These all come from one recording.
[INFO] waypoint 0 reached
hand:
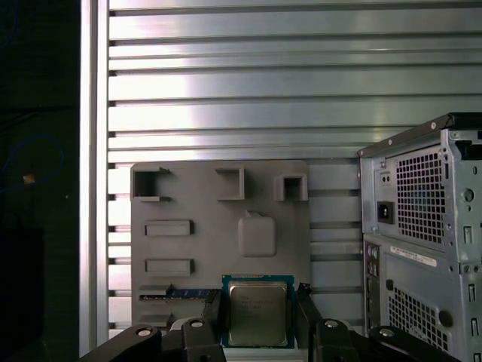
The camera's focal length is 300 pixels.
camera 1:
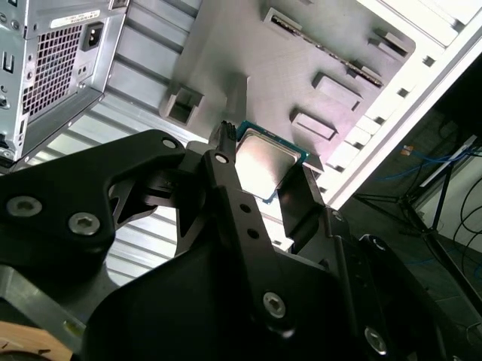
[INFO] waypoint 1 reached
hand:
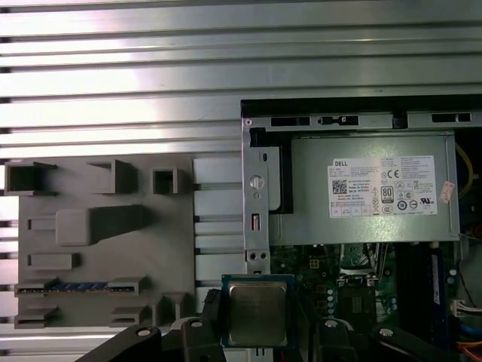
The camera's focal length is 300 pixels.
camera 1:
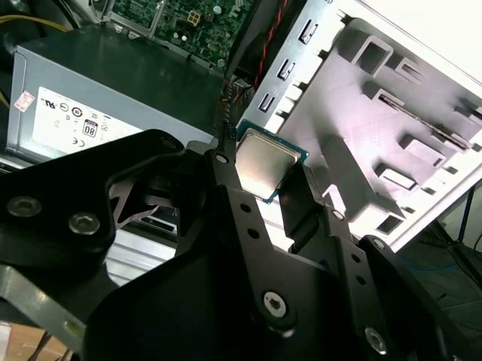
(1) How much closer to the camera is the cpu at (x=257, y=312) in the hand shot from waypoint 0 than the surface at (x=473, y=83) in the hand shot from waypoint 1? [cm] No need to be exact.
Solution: 23 centimetres
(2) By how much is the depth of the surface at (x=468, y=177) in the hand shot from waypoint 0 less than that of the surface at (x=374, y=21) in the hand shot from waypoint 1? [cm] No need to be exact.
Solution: 18 centimetres
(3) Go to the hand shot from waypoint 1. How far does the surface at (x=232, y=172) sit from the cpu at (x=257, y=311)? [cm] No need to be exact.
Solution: 24 centimetres
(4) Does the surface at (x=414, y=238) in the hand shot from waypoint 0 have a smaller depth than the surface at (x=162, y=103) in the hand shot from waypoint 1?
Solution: yes
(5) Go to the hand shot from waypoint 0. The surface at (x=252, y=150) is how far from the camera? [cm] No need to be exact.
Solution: 38 centimetres
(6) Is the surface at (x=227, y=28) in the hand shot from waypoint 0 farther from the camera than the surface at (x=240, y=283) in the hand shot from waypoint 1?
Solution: yes
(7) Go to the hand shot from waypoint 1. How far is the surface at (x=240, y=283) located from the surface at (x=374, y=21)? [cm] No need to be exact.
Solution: 39 centimetres
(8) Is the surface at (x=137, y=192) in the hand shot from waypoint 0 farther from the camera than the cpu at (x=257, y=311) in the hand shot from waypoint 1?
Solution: yes
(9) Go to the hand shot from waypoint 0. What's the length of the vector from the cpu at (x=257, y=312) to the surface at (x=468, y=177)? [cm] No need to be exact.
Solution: 17 centimetres
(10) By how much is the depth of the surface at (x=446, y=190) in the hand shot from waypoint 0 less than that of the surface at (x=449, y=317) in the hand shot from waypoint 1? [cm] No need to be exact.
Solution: 12 centimetres
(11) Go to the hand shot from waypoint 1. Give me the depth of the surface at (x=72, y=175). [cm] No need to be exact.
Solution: 37 centimetres
